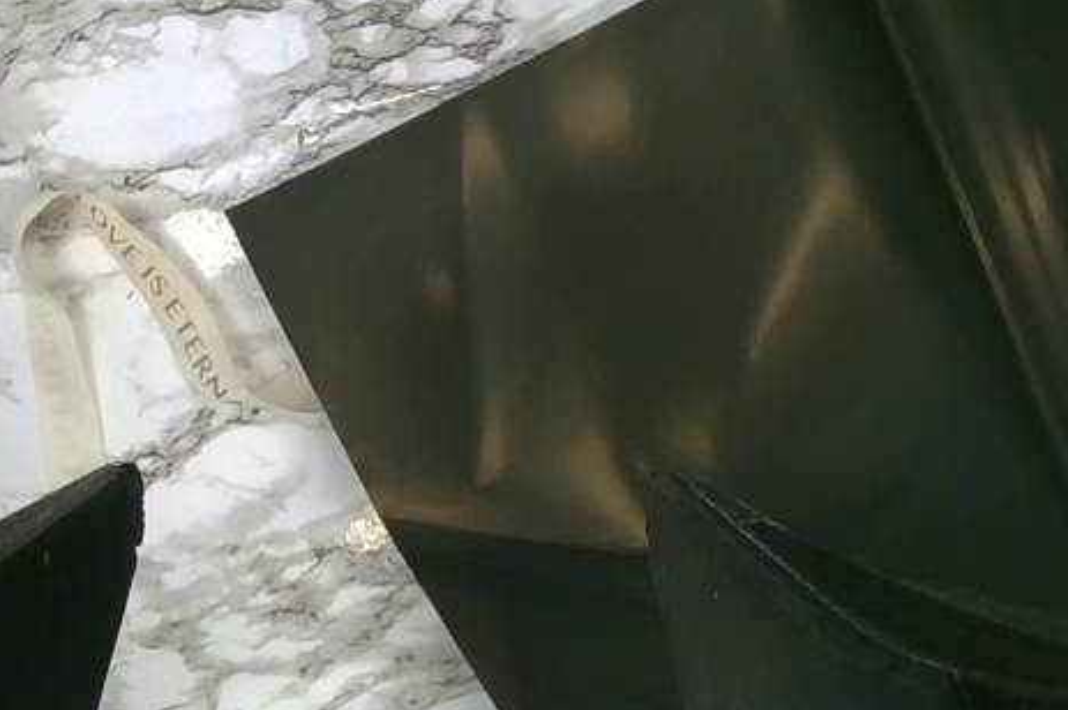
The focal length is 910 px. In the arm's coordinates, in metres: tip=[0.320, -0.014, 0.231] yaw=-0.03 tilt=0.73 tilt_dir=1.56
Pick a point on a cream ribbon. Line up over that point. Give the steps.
Cream ribbon: pixel (65, 395)
Where the gripper would land: (423, 349)
Gap right in the image ≈ -0.148 m
Gap up in the image ≈ -0.022 m
Image right, in the arm's axes = (cos(yaw), sin(yaw)) = (cos(-0.03), sin(-0.03)) = (1.000, -0.030)
Image up, in the arm's axes = (-sin(yaw), cos(yaw)) = (0.030, 1.000)
Move = gap right · image right + gap up · image up = -0.148 · (1.000, -0.030) + (-0.022) · (0.030, 1.000) = (-0.149, -0.018) m
New position = tip + move = (0.320, -0.014) + (-0.149, -0.018) = (0.171, -0.032) m
Distance to move = √((-0.149)² + (-0.018)²) = 0.150 m
Lined up to begin with (within 0.02 m)? 0.150 ≥ 0.02, so no
